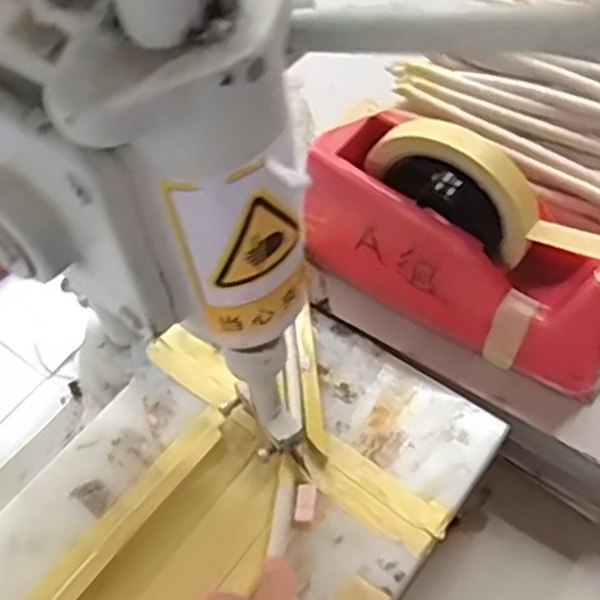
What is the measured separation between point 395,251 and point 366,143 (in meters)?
0.068

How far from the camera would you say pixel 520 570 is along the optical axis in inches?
16.68

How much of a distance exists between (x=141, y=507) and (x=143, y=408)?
0.209 ft

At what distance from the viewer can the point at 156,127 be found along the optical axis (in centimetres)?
19.4

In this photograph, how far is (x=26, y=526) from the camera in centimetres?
39.5

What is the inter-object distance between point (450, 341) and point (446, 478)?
87mm

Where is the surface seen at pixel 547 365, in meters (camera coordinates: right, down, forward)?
(0.138, 0.036, 0.409)

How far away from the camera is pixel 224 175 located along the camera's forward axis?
215mm

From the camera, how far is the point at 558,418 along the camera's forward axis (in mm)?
414

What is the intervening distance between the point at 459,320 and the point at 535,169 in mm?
111

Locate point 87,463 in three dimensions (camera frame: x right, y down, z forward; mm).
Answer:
(-124, 95, 416)

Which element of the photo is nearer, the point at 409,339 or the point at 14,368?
the point at 409,339

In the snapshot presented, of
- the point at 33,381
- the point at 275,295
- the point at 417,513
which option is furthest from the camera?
the point at 33,381

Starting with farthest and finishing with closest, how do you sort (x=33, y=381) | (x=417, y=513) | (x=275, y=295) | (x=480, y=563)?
(x=33, y=381) > (x=480, y=563) > (x=417, y=513) > (x=275, y=295)

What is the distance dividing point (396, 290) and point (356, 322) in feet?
0.117

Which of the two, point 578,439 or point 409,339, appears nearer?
point 578,439

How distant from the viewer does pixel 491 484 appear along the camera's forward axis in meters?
0.454

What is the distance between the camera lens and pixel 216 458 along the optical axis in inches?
16.13

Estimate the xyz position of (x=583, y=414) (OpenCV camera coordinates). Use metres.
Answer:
(0.160, 0.064, 0.415)

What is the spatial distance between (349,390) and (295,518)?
3.30 inches

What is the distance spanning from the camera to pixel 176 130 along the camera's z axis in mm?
198

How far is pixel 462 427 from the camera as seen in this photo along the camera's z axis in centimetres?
41.1
